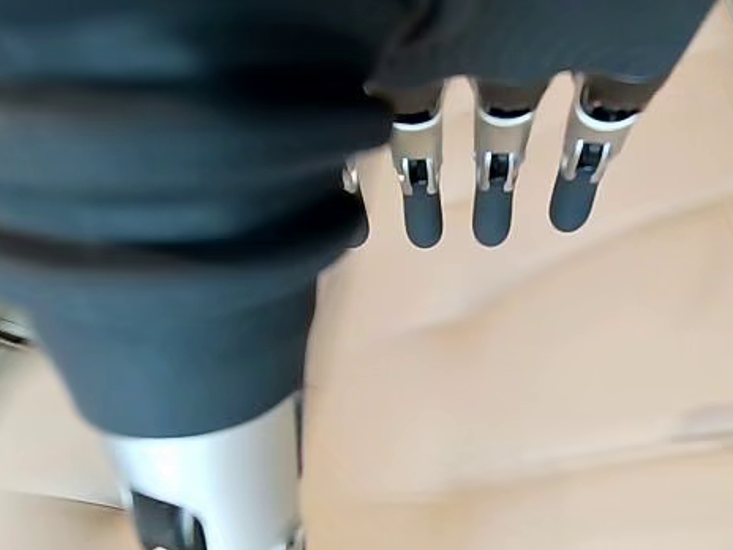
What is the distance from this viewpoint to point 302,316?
0.070 metres

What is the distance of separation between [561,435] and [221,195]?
33.9 centimetres

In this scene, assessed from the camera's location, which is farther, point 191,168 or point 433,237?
point 433,237

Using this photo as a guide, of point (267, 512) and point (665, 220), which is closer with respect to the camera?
point (267, 512)

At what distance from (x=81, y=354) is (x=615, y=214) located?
41.7 centimetres

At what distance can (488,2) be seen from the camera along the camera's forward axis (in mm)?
58

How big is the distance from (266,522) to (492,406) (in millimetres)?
341

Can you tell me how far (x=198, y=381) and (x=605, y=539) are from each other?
0.303m

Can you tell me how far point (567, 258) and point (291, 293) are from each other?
0.395 meters

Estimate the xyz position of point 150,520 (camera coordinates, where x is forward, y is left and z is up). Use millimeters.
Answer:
(76, 34, -39)

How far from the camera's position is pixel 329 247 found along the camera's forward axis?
0.208 ft

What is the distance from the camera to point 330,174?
63 mm

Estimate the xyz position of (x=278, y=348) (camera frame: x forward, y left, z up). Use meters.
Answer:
(0.065, 0.011, -0.010)

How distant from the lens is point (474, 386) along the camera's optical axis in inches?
16.60

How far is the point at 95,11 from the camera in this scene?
42 millimetres

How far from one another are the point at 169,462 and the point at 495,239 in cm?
15.1

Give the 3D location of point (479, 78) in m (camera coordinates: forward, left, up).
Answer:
(0.072, -0.016, 0.027)

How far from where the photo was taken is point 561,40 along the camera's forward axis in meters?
0.064

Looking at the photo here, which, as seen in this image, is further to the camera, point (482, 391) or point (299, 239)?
point (482, 391)

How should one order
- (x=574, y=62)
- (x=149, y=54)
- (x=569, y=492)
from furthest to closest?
(x=569, y=492) > (x=574, y=62) > (x=149, y=54)

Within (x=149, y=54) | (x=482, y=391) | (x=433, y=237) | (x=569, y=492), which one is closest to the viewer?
(x=149, y=54)

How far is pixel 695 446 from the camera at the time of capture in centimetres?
26.4

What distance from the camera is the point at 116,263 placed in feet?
0.168
